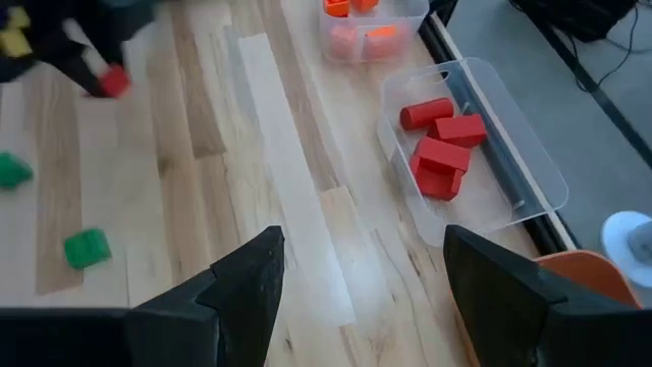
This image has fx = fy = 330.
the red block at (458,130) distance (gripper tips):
34 cm
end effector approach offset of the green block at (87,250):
19 cm
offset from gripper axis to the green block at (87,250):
26 cm left, 12 cm down
